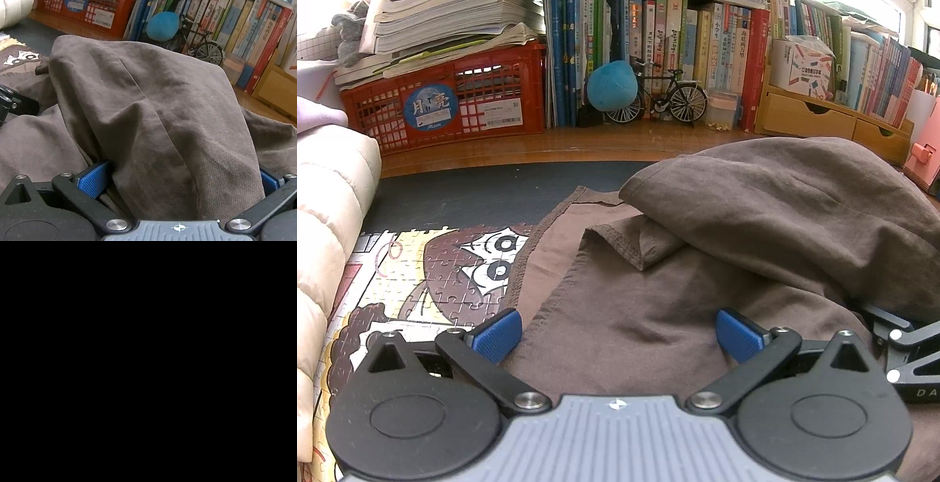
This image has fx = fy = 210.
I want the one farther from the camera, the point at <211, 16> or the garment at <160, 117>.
the point at <211, 16>
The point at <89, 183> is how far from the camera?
103 mm
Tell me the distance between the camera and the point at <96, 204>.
71 mm
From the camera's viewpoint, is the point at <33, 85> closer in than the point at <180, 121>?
no
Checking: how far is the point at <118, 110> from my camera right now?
133 mm
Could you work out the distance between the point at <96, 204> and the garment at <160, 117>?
61 mm
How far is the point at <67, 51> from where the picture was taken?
172 mm
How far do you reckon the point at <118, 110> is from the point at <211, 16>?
431 mm
